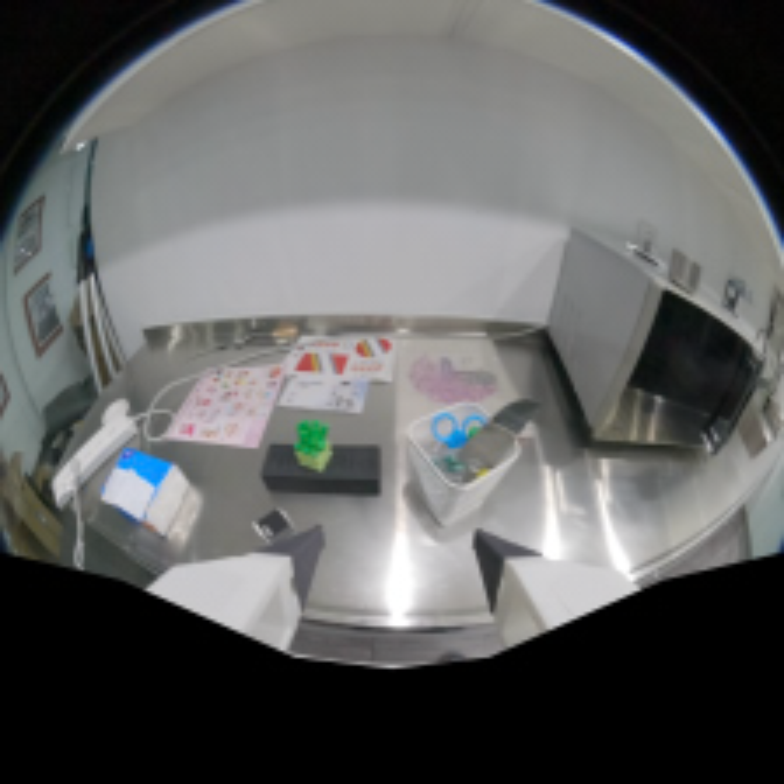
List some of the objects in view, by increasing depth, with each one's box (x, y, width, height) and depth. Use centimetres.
white plastic bin: [406, 402, 116, 123]; 29.4 cm
small black square object: [252, 511, 42, 31]; 33.2 cm
blue scissors: [430, 413, 56, 35]; 34.4 cm
green plastic toy: [294, 420, 38, 52]; 34.9 cm
black rectangular block: [262, 444, 120, 53]; 37.8 cm
pink sticker sheet: [164, 364, 120, 84]; 51.1 cm
pink transparent plastic bag: [410, 357, 87, 45]; 56.5 cm
red and white card: [284, 336, 112, 46]; 61.5 cm

